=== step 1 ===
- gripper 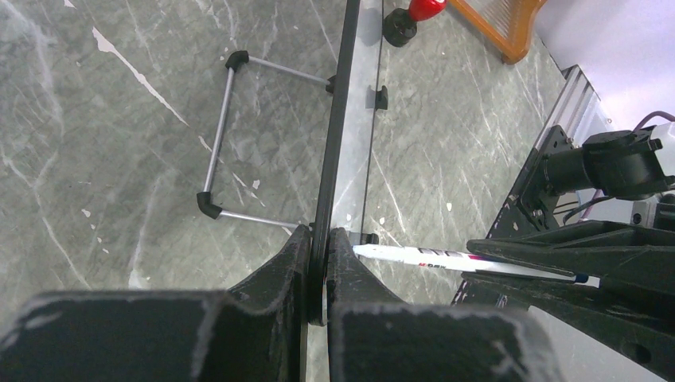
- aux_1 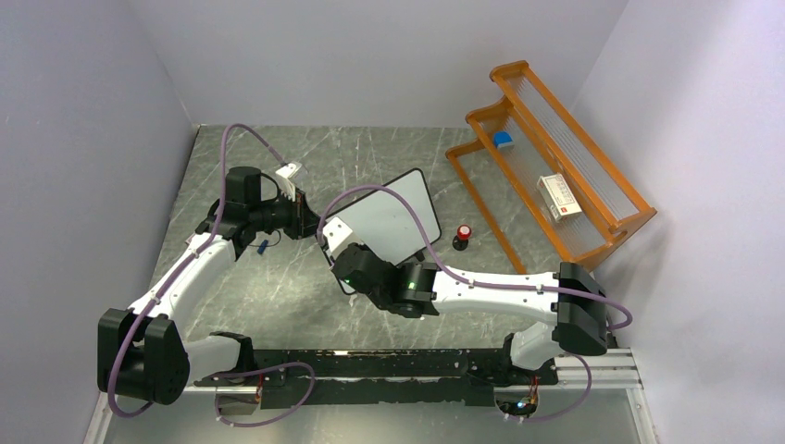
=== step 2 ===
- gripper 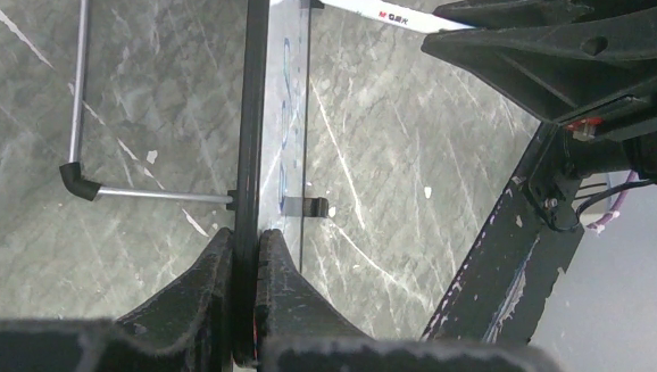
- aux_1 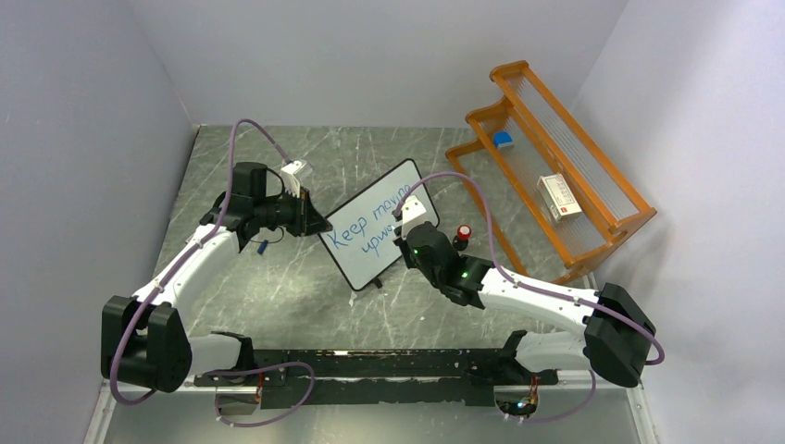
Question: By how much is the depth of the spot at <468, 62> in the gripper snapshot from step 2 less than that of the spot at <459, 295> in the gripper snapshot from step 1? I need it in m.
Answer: 0.154 m.

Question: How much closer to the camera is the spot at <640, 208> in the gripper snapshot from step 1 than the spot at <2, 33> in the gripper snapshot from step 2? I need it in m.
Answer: 0.058 m.

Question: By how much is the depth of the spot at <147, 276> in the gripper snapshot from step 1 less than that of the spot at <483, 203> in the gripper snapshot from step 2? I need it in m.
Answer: 0.223 m.

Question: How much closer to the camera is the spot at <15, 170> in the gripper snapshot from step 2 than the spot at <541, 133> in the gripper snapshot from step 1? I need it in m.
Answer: 0.322 m.

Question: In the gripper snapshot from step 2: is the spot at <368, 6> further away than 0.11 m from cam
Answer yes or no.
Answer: Yes.

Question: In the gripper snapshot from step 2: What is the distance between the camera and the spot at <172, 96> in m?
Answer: 0.300 m.

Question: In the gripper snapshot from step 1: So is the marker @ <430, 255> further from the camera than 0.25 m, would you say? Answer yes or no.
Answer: No.

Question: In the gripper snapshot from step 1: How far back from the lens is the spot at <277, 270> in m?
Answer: 0.097 m.

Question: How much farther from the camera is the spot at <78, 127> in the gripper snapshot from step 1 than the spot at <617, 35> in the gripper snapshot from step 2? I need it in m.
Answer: 0.048 m.

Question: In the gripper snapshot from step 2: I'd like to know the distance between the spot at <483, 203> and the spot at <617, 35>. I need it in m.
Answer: 0.288 m.

